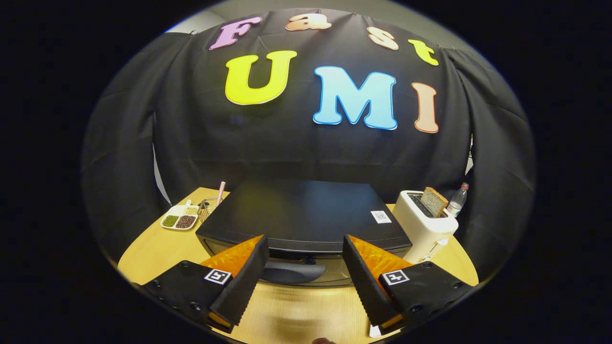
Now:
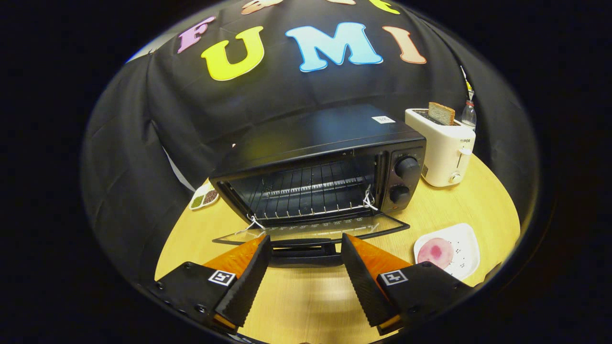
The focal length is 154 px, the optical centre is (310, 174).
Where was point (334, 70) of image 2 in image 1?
[345, 129]
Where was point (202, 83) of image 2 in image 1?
[215, 96]
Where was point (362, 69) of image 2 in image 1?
[372, 133]
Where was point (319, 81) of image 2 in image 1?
[326, 137]
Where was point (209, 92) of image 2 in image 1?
[217, 109]
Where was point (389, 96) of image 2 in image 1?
[387, 167]
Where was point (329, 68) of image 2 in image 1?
[341, 124]
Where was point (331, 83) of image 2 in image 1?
[337, 142]
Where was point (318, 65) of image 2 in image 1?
[332, 119]
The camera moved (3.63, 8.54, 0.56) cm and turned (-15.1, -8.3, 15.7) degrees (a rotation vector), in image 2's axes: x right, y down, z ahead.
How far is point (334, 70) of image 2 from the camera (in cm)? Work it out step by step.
In image 1: (345, 129)
Lens distortion: too large to triangulate
Estimated depth ≈ 42.9 cm
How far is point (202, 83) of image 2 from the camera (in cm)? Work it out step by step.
In image 1: (215, 96)
Lens distortion: too large to triangulate
Estimated depth ≈ 41.1 cm
